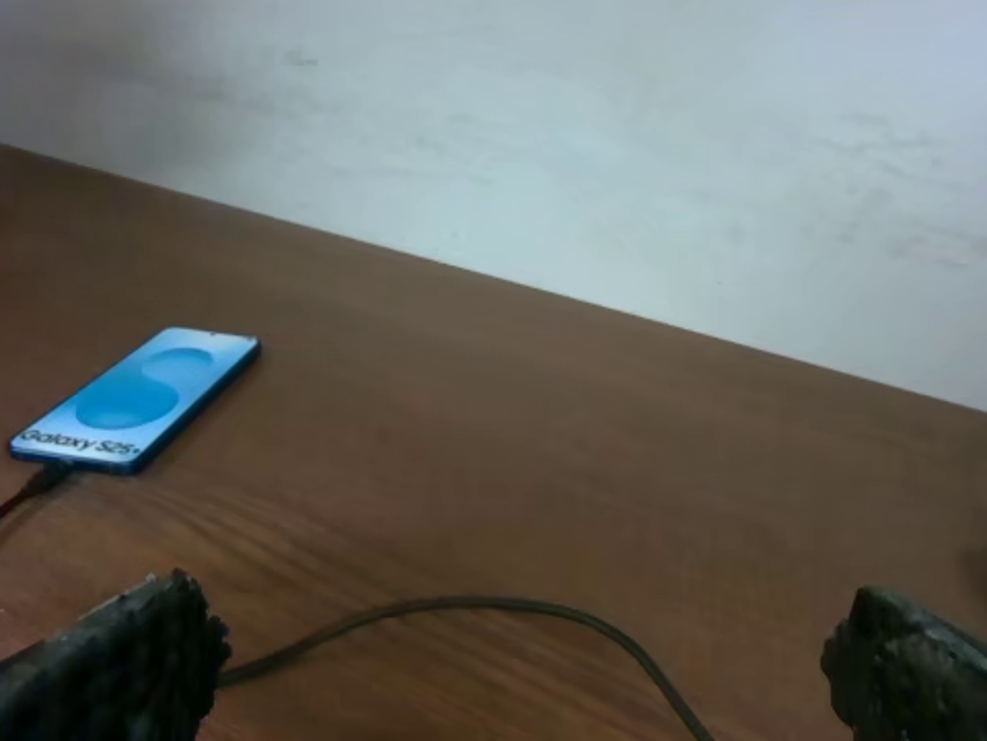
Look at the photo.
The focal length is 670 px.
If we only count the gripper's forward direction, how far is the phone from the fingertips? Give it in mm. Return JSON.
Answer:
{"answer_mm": 262}
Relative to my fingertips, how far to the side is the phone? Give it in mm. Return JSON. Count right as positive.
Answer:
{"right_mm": -246}
